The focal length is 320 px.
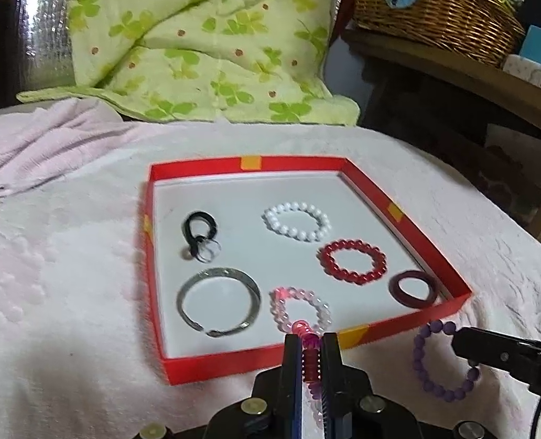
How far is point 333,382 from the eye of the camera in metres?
0.083

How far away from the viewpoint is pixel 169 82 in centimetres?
69.8

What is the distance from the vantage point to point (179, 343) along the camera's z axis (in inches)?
8.09

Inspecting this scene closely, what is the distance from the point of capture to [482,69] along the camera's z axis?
0.491 m

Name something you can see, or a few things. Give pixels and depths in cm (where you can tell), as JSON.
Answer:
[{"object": "dark maroon bangle", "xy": [413, 288]}, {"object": "white bead bracelet", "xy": [295, 221]}, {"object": "red tray", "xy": [227, 364], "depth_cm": 18.3}, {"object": "green clover-print quilt", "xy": [201, 6], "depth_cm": 72.9}, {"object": "silver bangle", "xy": [219, 302]}, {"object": "red bead bracelet", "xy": [353, 262]}]

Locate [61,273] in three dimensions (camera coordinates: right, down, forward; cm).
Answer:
(-19.6, 4.3, 25.0)

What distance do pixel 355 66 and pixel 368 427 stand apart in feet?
3.849

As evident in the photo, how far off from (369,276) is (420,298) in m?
0.054

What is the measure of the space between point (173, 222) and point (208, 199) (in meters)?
0.054

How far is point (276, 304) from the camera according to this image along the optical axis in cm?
24.0

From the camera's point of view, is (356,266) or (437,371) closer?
(437,371)

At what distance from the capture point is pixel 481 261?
34.8cm

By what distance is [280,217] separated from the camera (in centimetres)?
34.4

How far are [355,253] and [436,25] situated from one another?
0.630 m

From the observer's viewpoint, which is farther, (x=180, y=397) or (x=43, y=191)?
(x=43, y=191)

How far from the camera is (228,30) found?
751 mm

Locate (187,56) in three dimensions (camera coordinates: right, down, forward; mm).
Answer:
(-216, -413, 721)

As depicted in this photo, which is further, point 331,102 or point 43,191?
point 331,102
